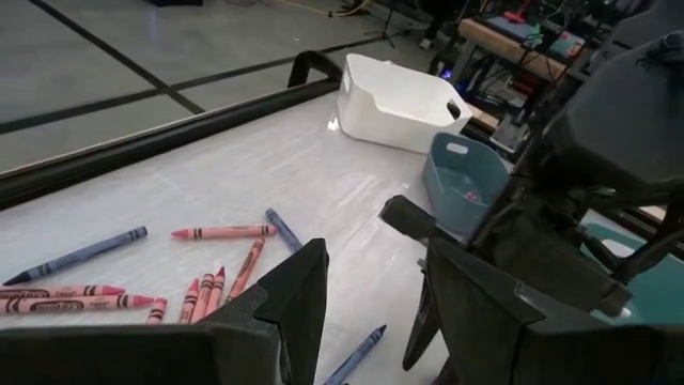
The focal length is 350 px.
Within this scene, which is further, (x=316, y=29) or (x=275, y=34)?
(x=316, y=29)

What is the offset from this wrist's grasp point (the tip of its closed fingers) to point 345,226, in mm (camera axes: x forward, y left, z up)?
(270, 9, -14)

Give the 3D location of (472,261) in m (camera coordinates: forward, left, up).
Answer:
(0.088, -0.032, -0.017)

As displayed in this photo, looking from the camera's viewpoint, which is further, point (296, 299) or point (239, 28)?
point (239, 28)

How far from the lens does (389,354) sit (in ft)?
0.917

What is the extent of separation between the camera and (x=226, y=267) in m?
0.291

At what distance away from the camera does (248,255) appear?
30.6cm

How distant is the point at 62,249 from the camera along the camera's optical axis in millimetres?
258

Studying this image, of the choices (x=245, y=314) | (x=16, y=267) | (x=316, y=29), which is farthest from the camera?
(x=316, y=29)

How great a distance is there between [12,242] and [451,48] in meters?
3.790

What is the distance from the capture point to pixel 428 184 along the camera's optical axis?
478 millimetres

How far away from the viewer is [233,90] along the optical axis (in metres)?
2.043

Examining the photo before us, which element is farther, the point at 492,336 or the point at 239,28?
the point at 239,28

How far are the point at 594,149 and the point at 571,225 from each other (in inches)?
2.58

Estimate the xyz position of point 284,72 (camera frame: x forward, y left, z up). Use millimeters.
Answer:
(2473, 431, 881)

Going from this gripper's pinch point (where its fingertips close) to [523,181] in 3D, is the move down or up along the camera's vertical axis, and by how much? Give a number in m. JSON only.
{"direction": "up", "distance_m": 0.029}

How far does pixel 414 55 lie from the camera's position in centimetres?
360.7

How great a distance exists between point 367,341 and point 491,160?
13.72 inches

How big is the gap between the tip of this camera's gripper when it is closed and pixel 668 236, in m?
0.168

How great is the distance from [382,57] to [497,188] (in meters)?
3.002

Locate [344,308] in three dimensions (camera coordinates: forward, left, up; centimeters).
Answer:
(30.0, 0.0, -9.8)

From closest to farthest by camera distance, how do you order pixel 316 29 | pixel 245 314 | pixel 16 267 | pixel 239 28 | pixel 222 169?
pixel 245 314 < pixel 16 267 < pixel 222 169 < pixel 239 28 < pixel 316 29

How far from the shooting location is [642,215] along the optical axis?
628 mm

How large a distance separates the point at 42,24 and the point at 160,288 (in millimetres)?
2501

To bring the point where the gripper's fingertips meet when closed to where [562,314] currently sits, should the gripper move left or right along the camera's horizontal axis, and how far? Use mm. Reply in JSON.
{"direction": "right", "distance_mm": 29}

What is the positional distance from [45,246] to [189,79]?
1.954m

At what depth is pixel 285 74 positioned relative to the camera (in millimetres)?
2449
